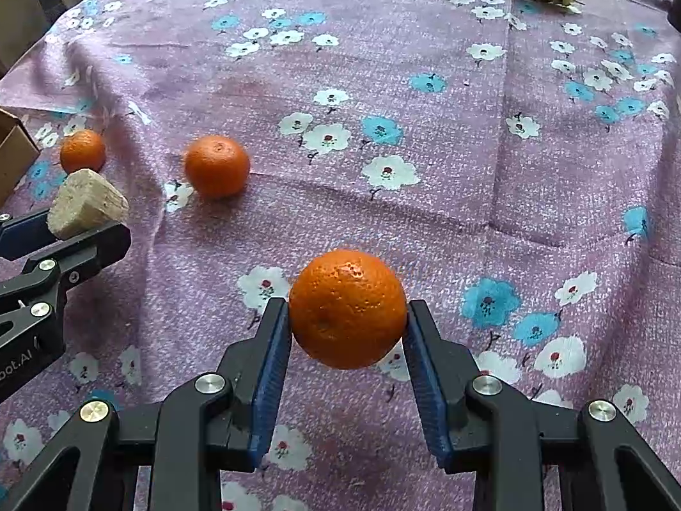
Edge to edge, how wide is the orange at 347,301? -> 3.4 cm or so.
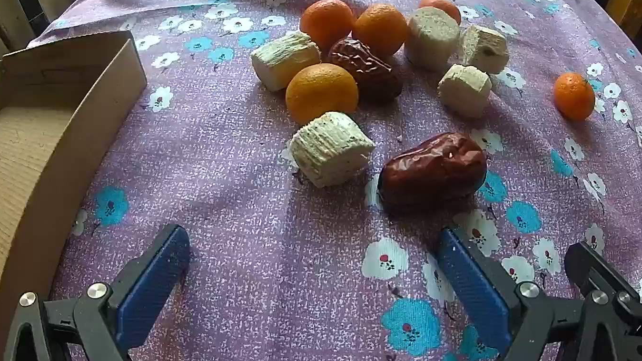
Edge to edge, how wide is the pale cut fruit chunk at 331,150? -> 2.9 cm or so.
